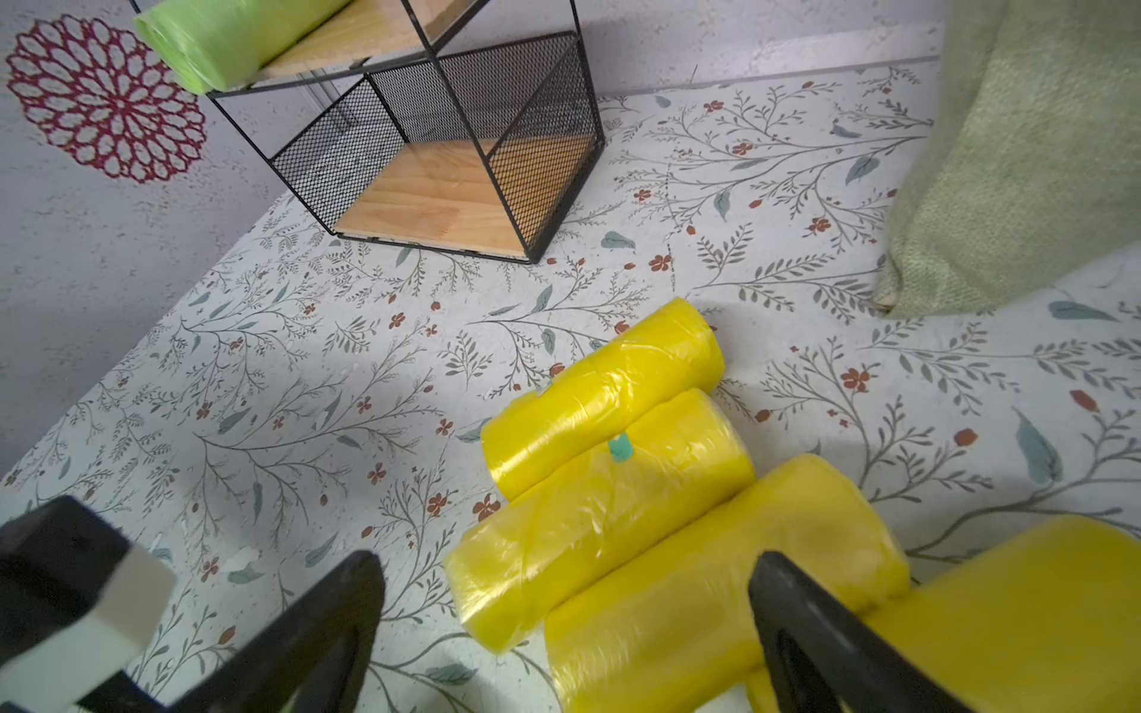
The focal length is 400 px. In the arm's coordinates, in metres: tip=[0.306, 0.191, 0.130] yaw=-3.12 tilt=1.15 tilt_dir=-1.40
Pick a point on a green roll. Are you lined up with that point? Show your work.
Green roll: at (216, 40)
Where the gripper would land if lowered straight down: (629, 615)
Gap right in the image ≈ -0.232 m
Gap up in the image ≈ 0.309 m
Image right, in the arm's axes = (cos(yaw), sin(yaw)) = (cos(-3.12), sin(-3.12)) = (-1.000, -0.022)
Image up, in the arm's axes = (-sin(yaw), cos(yaw)) = (0.022, -1.000)
Move = gap right * image right + gap up * image up = -0.232 * (-1.000, -0.022) + 0.309 * (0.022, -1.000) = (0.239, -0.304) m
Target = tip + move = (0.306, 0.191) + (0.239, -0.304) = (0.545, -0.113) m
Length of the move = sqrt(0.239^2 + (-0.304)^2) = 0.387 m
Lined up (within 0.02 m)? 0.387 >= 0.02, so no
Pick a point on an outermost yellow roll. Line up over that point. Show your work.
Outermost yellow roll: at (663, 357)
Where the gripper would land if lowered straight down: (629, 615)
Gap right in the image ≈ 0.027 m
Gap up in the image ≈ 0.106 m
Image right, in the arm's axes = (cos(yaw), sin(yaw)) = (cos(-3.12), sin(-3.12)) = (-1.000, -0.022)
Image up, in the arm's axes = (-sin(yaw), cos(yaw)) = (0.022, -1.000)
Move = gap right * image right + gap up * image up = 0.027 * (-1.000, -0.022) + 0.106 * (0.022, -1.000) = (-0.025, -0.107) m
Target = tip + move = (0.306, 0.191) + (-0.025, -0.107) = (0.281, 0.084) m
Length of the move = sqrt((-0.025)^2 + (-0.107)^2) = 0.110 m
Lined up before moving (within 0.02 m)? 0.110 >= 0.02, so no
